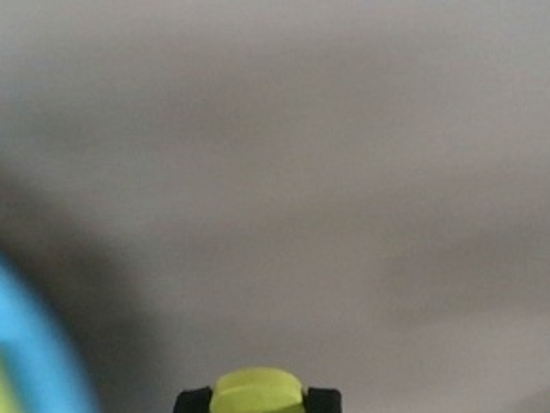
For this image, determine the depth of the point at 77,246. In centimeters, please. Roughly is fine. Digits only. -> 23
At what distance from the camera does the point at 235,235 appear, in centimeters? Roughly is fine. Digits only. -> 22
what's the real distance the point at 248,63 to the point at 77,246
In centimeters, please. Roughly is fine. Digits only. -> 8
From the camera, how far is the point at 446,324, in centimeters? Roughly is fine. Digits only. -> 23
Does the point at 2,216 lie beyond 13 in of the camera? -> No.
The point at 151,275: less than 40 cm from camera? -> Yes.
